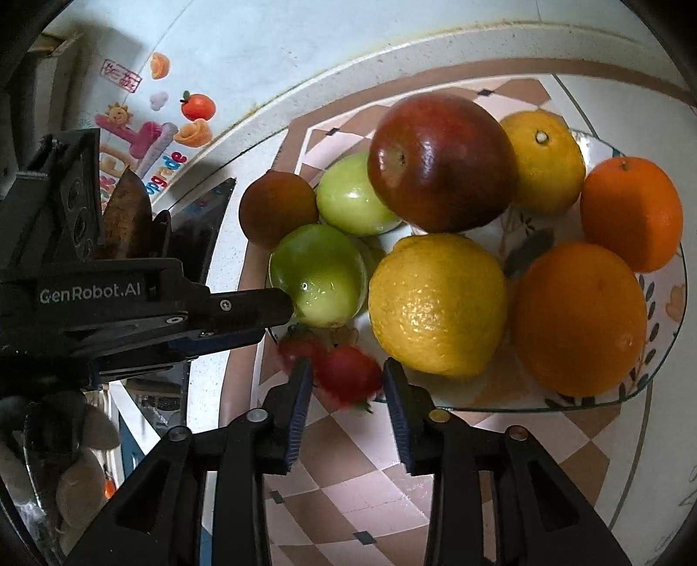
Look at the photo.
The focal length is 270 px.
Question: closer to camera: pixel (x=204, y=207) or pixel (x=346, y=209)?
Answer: pixel (x=346, y=209)

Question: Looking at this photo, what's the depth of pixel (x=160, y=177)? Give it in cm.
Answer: 43.7 cm

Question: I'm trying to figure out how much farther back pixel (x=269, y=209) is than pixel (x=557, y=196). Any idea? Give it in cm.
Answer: 6.1 cm

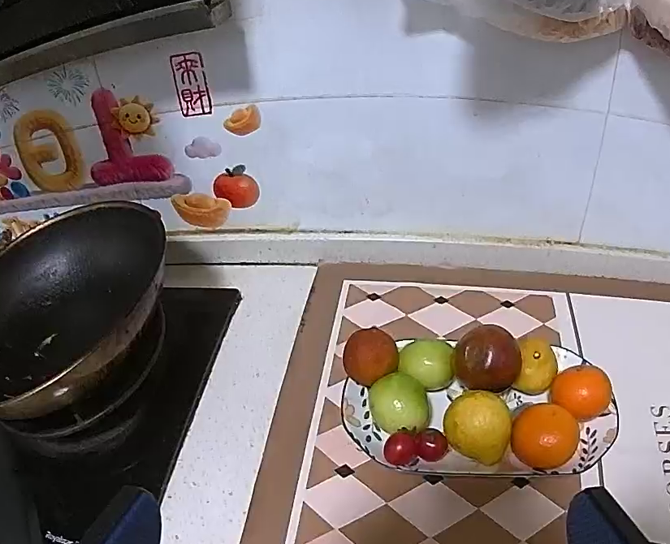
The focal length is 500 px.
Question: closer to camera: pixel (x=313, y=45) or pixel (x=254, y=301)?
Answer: pixel (x=313, y=45)

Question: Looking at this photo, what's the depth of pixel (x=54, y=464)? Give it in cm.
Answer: 45.9 cm

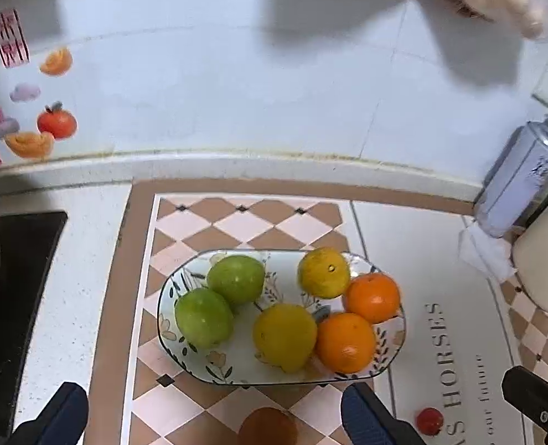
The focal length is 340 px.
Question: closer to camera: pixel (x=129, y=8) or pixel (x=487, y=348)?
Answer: pixel (x=129, y=8)

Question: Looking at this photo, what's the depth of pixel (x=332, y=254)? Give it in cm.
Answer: 36.2 cm

